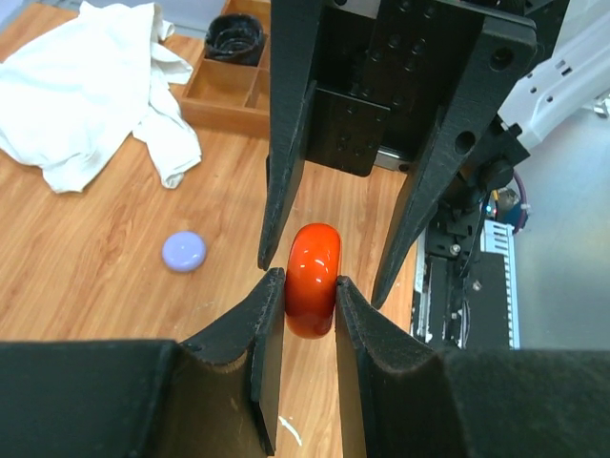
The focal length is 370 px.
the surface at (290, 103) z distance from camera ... 16 centimetres
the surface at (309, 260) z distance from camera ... 14 centimetres
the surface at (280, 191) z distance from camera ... 16 centimetres
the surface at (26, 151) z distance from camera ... 46 centimetres
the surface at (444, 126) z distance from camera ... 15 centimetres
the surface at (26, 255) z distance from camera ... 43 centimetres
